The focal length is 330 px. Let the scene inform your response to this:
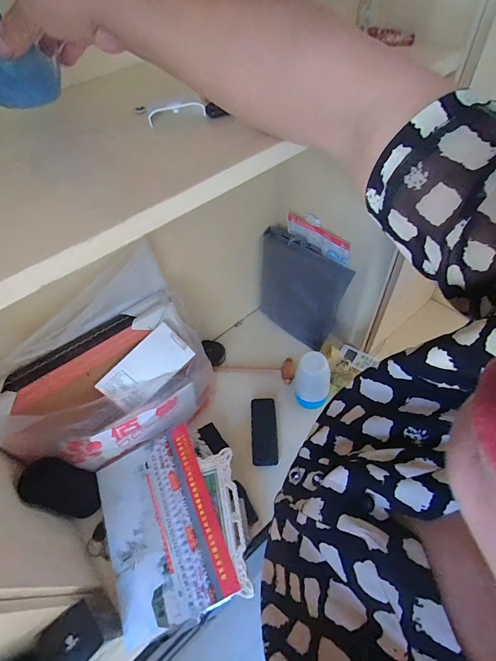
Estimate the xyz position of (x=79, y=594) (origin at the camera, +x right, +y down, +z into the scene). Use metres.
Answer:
(-0.279, 0.439, 0.551)

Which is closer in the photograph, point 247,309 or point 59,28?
point 59,28

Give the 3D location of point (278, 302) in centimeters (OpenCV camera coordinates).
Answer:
(8.3, -7.5, 89.2)

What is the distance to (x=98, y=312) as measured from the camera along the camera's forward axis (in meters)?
0.604

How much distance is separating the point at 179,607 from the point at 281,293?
0.666 metres

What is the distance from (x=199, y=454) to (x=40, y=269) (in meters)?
0.570

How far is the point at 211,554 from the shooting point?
1.847ft

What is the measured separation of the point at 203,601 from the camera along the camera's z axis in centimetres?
53.7

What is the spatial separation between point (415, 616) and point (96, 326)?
60.5 cm

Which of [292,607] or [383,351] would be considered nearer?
[292,607]

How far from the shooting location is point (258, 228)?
82.8 cm

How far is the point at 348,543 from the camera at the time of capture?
0.646 feet

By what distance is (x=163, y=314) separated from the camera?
637 millimetres

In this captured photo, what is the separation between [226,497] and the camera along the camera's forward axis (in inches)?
23.54

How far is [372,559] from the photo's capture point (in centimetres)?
18.6

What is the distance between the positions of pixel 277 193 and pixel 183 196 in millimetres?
531

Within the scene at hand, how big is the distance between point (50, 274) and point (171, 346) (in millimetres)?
428

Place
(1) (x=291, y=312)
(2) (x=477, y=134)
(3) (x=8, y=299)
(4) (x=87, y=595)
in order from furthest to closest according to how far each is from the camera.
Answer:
(1) (x=291, y=312)
(4) (x=87, y=595)
(3) (x=8, y=299)
(2) (x=477, y=134)

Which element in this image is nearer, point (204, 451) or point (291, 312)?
point (204, 451)

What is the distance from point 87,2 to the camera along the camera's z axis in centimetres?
23.4

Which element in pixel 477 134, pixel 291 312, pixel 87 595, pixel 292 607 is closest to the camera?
pixel 477 134

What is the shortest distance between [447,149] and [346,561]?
0.810ft

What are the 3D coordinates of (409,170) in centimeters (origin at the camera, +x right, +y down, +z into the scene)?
(9.9, -9.8, 20.3)
